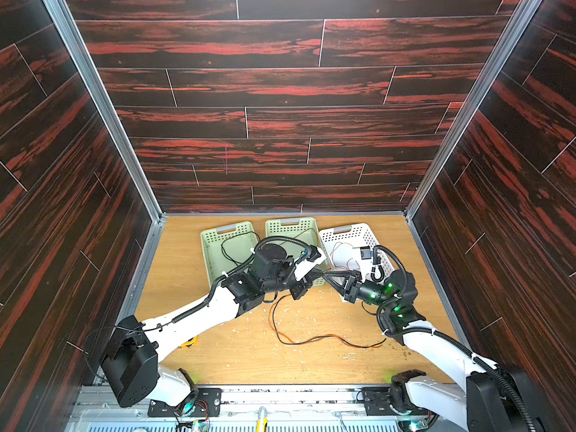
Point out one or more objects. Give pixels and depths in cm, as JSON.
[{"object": "red and black cable", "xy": [309, 228], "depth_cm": 111.8}, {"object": "orange and black cable", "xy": [379, 343], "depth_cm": 85.7}, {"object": "yellow tape measure", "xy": [191, 341], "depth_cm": 84.9}]
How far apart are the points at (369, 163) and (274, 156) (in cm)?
37.3
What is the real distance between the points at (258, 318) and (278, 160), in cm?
58.9
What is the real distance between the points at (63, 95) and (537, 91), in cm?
121.9
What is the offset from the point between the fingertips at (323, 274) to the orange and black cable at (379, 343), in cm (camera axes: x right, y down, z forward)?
20.7, 24.0, 11.1
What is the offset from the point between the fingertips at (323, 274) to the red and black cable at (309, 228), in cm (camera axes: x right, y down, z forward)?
1.7, -14.5, 37.2
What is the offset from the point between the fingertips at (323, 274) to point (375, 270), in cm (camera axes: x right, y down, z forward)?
13.0, -1.6, -4.6
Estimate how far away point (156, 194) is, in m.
1.174
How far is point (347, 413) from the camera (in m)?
0.735
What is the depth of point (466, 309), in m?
0.910
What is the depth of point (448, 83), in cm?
81.4
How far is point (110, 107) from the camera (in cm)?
86.6
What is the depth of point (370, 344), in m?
0.859
